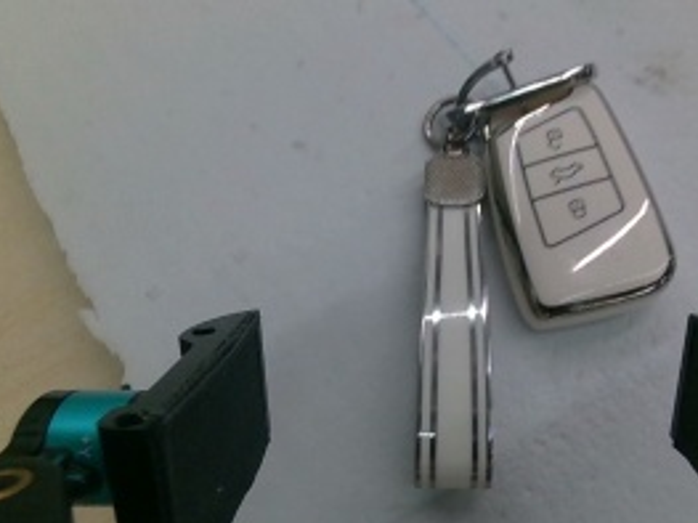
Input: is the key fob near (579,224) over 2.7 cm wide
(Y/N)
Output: Y
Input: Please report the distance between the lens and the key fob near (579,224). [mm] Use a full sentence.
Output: Along the camera's viewing axis, the key fob near (579,224) is 150 mm out.
